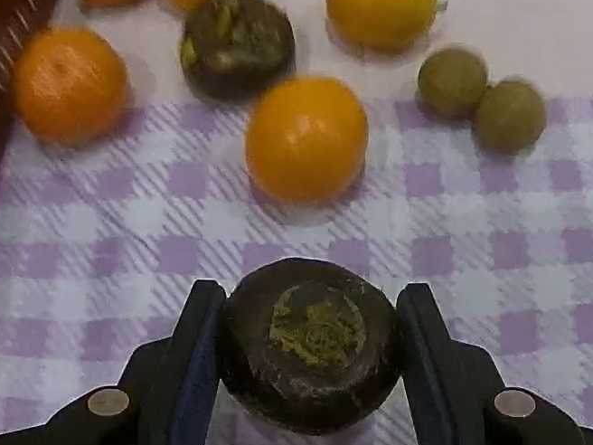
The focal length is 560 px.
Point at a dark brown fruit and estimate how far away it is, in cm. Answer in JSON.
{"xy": [308, 341], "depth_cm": 9.8}
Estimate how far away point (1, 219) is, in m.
0.18
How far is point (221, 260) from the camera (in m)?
0.17
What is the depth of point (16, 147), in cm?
19.7
